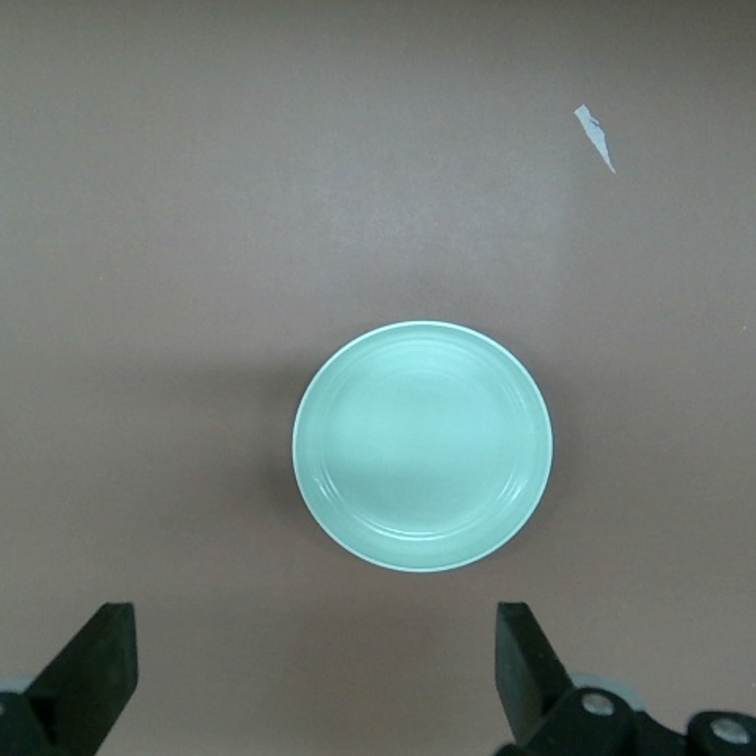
Horizontal centring requires the white paper scrap seen at (591, 125) to move toward the left.
If the robot picked up the green plate seen at (422, 433), it would carry it to the white paper scrap seen at (591, 125) by moving it to the right in the frame.
Toward the green plate seen at (422, 433), the white paper scrap seen at (591, 125) must move in the image in this vertical direction: down.
